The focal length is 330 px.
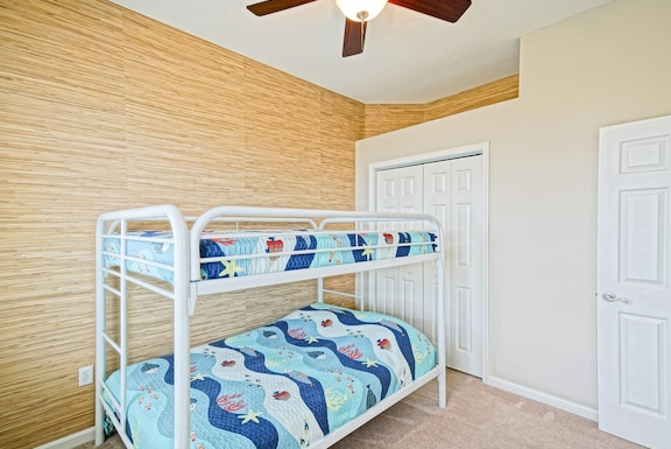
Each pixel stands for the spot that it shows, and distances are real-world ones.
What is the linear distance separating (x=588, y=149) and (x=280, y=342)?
2.43m

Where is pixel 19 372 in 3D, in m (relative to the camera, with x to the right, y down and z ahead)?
(-1.67, 0.78, 1.73)

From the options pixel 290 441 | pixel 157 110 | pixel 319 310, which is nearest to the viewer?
pixel 290 441

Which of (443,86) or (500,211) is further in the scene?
(443,86)

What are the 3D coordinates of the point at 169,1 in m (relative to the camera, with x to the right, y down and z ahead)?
(-1.02, -1.36, 2.05)

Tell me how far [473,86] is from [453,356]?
254 centimetres

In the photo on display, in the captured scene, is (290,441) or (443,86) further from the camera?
(443,86)

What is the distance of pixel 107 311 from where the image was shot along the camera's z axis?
6.60 feet

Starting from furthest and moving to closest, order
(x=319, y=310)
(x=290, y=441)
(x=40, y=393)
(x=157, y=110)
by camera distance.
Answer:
(x=319, y=310), (x=157, y=110), (x=40, y=393), (x=290, y=441)

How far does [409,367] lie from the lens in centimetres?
211

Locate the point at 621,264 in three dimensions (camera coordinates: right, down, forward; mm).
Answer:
(1719, 240, 1966)

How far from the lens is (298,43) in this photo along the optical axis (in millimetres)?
2508

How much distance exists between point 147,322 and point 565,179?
296 cm

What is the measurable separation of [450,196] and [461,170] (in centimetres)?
24

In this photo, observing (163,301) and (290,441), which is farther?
(163,301)

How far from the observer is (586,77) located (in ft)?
7.07

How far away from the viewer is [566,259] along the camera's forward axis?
87.5 inches

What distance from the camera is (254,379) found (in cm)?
174

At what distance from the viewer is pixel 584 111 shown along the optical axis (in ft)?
7.06

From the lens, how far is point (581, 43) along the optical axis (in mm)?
2177

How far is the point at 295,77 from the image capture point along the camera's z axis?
3.04 meters

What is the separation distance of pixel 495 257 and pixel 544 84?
128cm

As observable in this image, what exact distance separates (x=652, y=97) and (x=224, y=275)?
2.53 m
